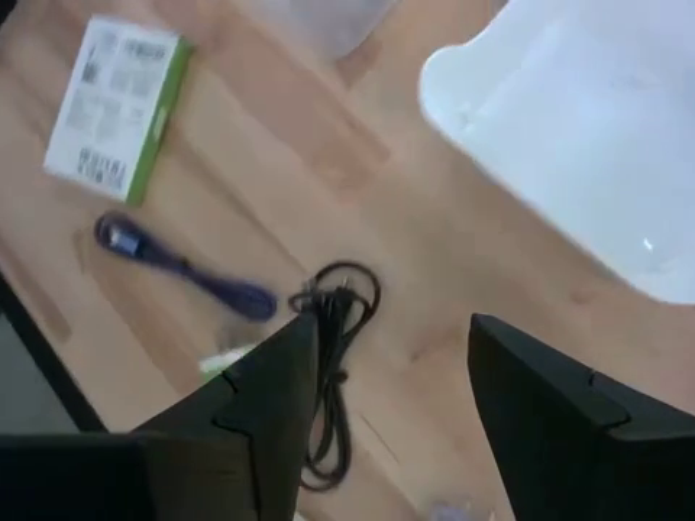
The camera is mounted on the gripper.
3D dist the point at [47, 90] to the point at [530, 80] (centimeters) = 35
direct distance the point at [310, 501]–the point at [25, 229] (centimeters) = 29
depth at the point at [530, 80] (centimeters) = 25
